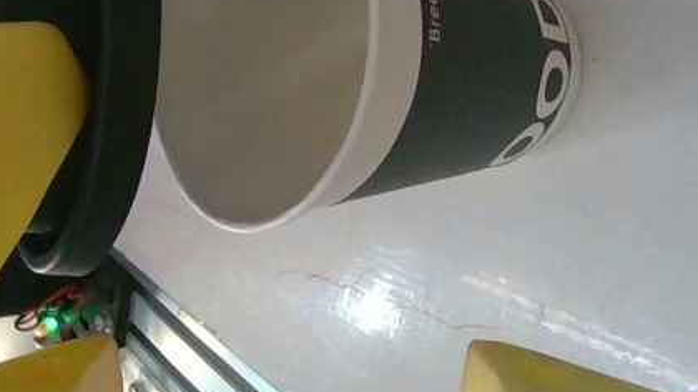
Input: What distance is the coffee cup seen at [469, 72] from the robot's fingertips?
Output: approx. 3.3 inches
